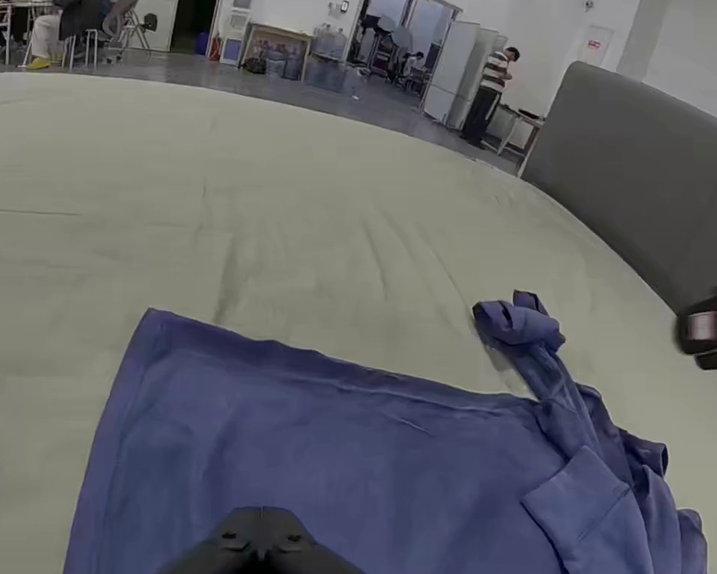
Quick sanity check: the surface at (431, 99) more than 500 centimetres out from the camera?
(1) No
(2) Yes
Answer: (2) Yes
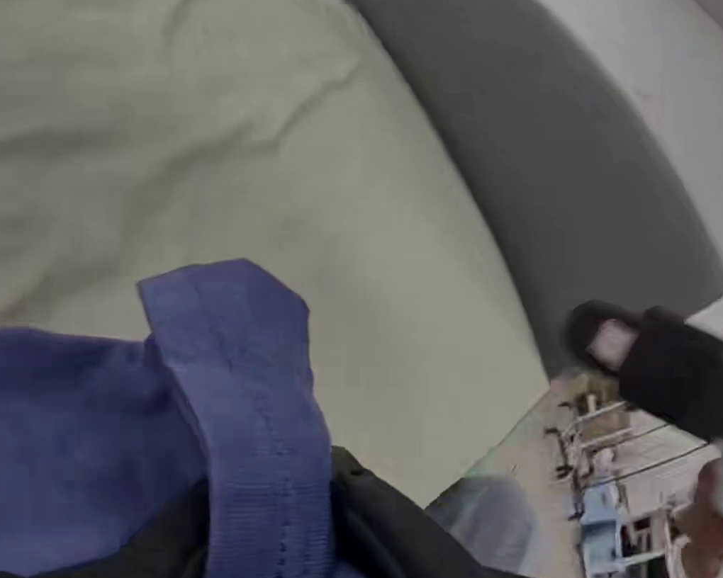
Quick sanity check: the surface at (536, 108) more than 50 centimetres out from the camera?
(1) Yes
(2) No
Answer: (1) Yes
